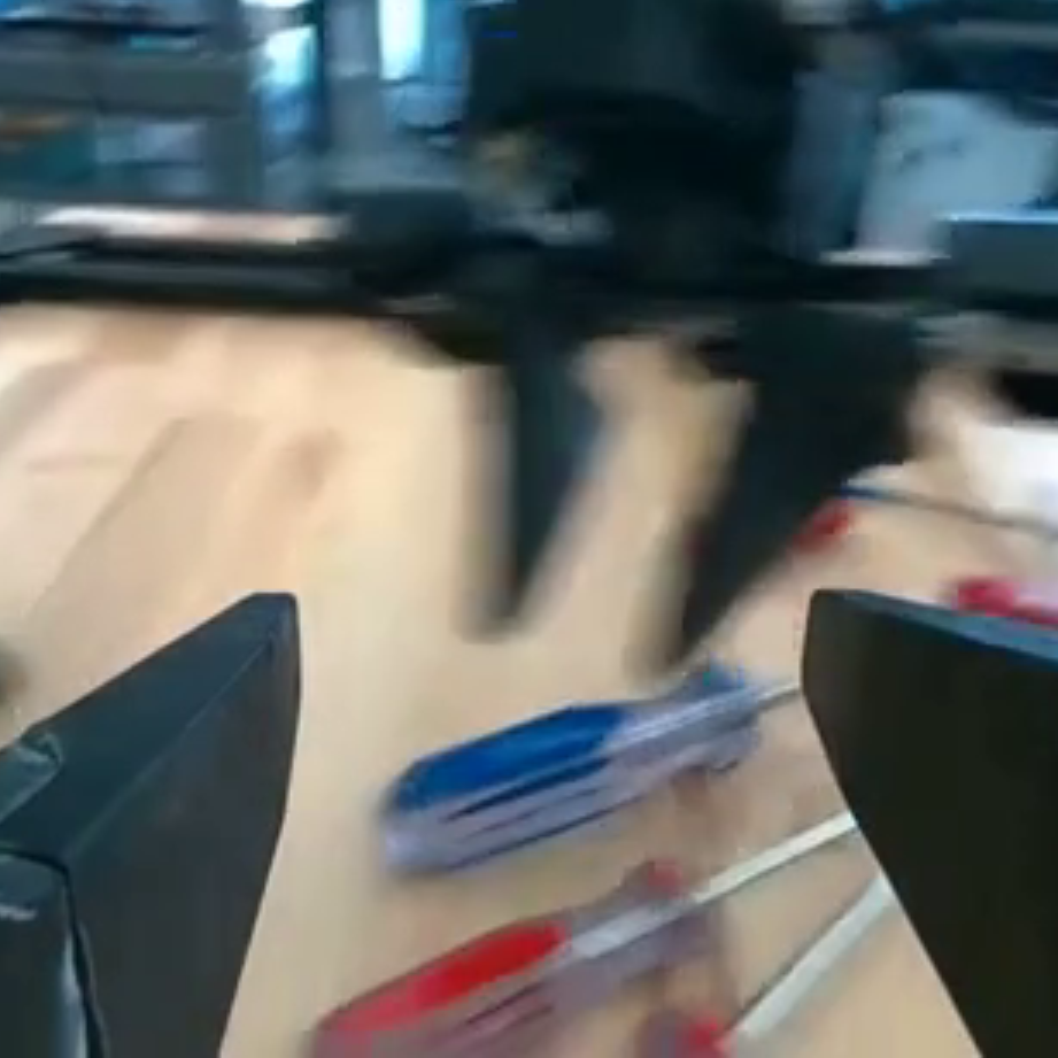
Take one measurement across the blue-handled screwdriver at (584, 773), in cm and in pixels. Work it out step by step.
True size ≈ 2.9 cm
Opposite edges: (562, 710), (600, 817)
Apparent size = √((600 − 562)² + (817 − 710)²) = 114 px
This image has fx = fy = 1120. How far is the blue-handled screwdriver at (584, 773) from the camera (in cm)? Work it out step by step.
Distance = focal length × true size ÷ apparent size = 1120 × 2.9 ÷ 114 = 28.5 cm
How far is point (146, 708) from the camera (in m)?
0.078
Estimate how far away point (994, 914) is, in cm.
8.0
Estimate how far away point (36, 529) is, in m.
0.420
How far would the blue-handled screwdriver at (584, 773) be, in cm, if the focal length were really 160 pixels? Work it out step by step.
Distance = focal length × true size ÷ apparent size = 160 × 2.9 ÷ 114 = 4.1 cm
